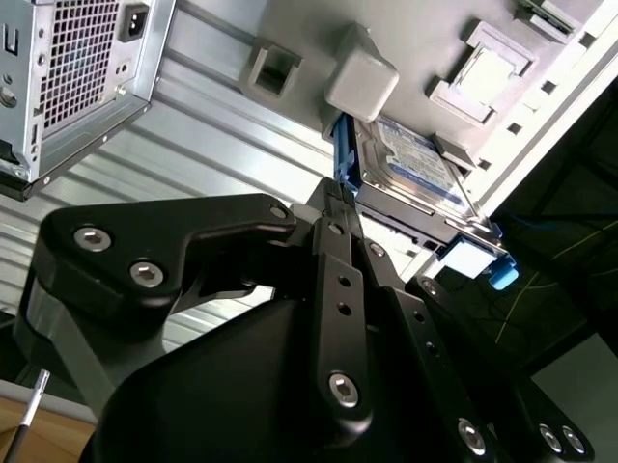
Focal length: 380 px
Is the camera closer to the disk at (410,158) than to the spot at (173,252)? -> nope
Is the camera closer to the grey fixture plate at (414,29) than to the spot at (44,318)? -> nope
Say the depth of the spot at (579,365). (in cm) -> The depth is 157.9 centimeters.
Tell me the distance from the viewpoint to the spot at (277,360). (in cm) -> 7.4 centimeters from the camera.
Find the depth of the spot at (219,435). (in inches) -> The spot at (219,435) sits about 2.2 inches away.
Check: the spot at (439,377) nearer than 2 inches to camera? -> nope
